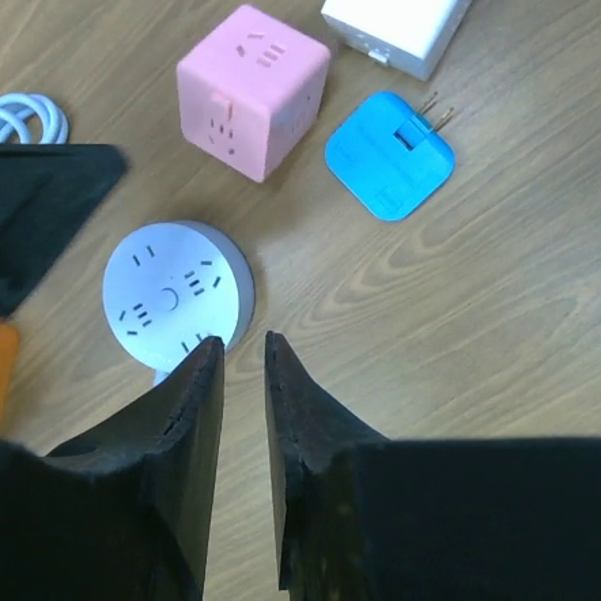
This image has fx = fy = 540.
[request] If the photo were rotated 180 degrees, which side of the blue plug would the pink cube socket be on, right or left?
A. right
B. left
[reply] A
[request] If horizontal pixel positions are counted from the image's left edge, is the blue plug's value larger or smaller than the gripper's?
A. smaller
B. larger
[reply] B
